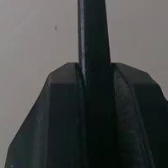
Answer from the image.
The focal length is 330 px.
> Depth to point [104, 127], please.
~7.9 centimetres.
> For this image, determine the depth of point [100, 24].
~9.7 centimetres.
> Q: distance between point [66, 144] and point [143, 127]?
~1.6 centimetres.
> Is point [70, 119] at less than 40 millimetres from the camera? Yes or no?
No.
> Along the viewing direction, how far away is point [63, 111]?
~7.2 centimetres.
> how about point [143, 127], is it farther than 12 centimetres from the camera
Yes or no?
No.
